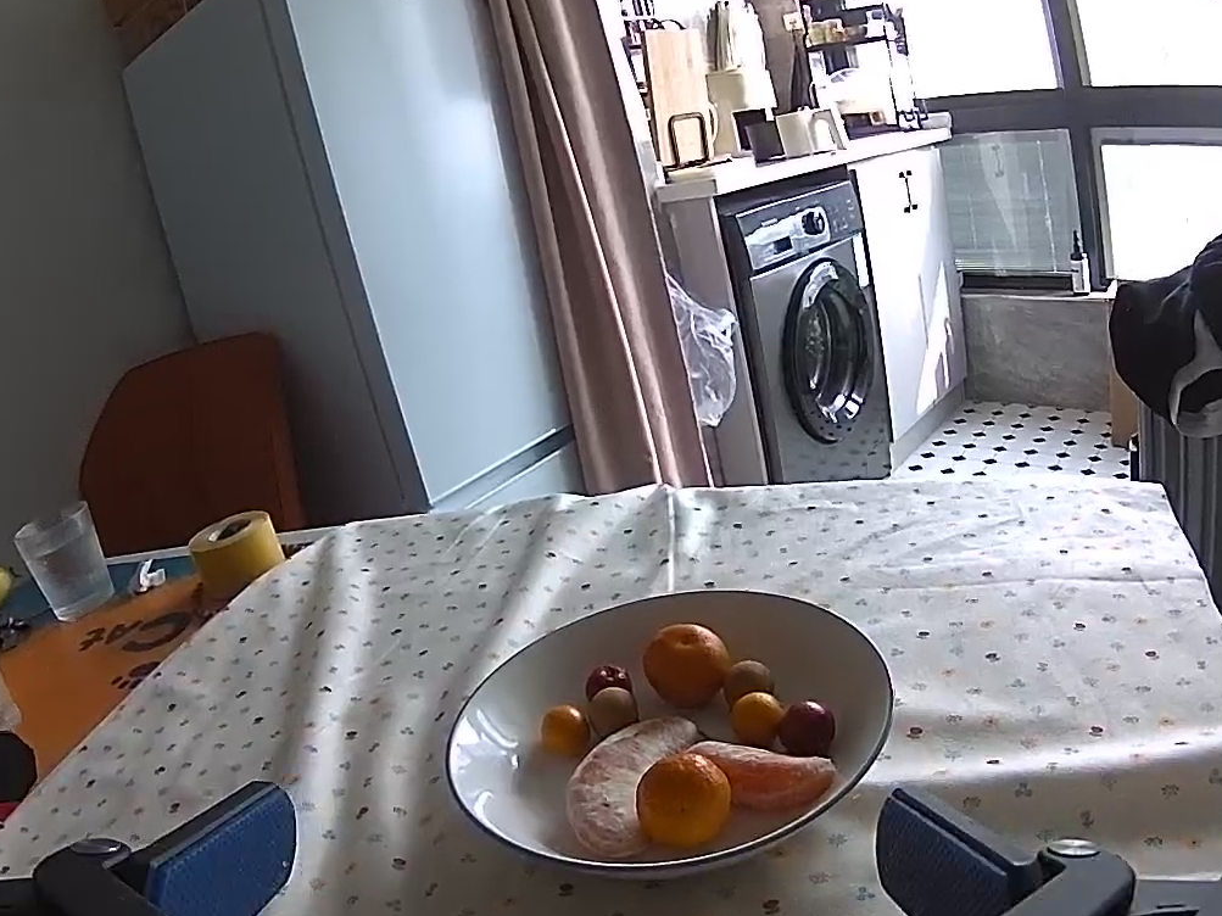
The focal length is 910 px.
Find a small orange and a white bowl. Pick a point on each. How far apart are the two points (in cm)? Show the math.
Small orange: at (680, 794), depth ≈ 35.8 cm
White bowl: at (815, 652), depth ≈ 44.1 cm
Gap across the image ≈ 9.1 cm
Depth gap = 44.1 - 35.8 = 8.3 cm
Total distance = √(gap across the image² + depth gap²) = √(9.1² + 8.3²) = 12.3 cm
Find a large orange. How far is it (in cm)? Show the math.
Location: (687, 663)
Edges: (656, 633), (716, 694)
Size in pixels = √((716 - 656)² + (694 - 633)²) = 86 px
Physical size ≈ 4.3 cm
Distance from the camera = focal length × physical size / size in pixels = 910 × 4.3 / 86 = 45.5 cm
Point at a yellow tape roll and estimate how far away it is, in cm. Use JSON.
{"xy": [234, 553], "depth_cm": 75.0}
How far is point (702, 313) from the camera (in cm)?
166.1
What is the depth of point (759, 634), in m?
0.470
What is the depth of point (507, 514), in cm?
78.0
